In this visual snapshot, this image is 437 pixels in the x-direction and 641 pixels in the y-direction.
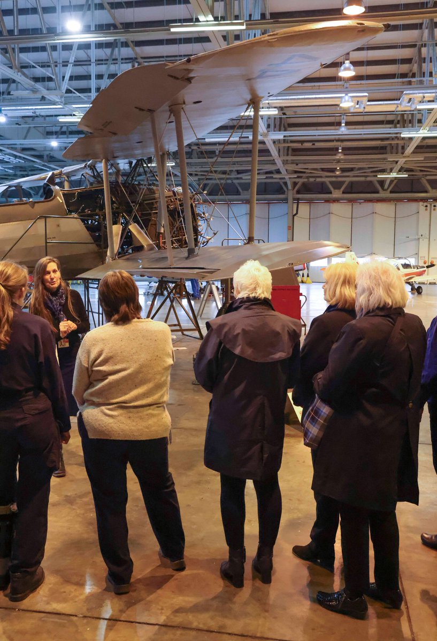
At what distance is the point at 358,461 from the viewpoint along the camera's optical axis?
227 centimetres

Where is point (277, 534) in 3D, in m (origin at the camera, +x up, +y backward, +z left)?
(-1.17, -2.80, -0.32)

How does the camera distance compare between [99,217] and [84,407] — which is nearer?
[84,407]

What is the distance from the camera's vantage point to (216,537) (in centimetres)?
313

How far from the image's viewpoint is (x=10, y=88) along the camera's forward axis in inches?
585

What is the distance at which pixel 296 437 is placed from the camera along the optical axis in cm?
488

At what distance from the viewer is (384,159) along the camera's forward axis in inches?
895

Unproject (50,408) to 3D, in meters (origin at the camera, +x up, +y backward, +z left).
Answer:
(-0.44, -2.57, 0.84)

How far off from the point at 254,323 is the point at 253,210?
14.4ft

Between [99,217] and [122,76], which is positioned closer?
[122,76]

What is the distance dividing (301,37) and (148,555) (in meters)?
4.02

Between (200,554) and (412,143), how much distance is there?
18.4 meters

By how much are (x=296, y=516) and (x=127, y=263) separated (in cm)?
505

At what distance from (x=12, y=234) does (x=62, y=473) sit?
5.08 metres

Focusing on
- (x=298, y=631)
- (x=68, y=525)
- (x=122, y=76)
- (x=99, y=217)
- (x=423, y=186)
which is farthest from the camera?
(x=423, y=186)

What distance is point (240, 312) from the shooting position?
257 centimetres

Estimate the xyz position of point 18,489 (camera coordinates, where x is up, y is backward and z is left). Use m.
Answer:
(-0.84, -2.56, 1.00)

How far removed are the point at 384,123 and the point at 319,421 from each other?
20207mm

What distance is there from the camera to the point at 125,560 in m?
2.62

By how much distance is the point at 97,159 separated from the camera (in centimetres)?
807

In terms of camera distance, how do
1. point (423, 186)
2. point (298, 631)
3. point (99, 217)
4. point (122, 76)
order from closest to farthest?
point (298, 631) → point (122, 76) → point (99, 217) → point (423, 186)

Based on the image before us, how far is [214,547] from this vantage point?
302 cm

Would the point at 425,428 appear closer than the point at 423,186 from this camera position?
Yes
